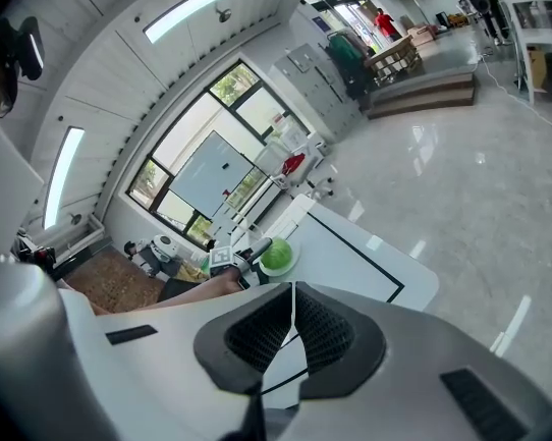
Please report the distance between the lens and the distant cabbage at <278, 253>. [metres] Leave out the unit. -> 0.45
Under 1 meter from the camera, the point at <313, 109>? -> no
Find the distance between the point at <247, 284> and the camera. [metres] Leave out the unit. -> 0.41
